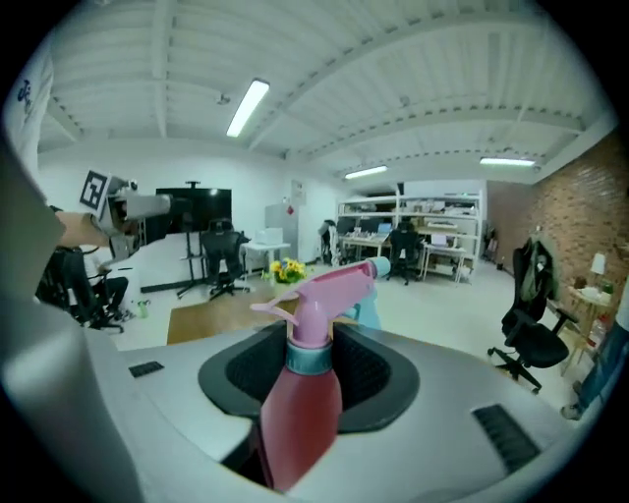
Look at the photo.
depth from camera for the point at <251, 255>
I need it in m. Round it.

2.85 m from the camera.

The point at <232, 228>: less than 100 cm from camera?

No

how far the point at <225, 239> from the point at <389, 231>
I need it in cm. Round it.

The distance is about 319 cm.

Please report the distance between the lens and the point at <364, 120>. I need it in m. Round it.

Approximately 1.92 m.

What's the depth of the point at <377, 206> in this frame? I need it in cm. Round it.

It's roughly 519 cm from the lens.

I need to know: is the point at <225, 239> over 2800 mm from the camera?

No

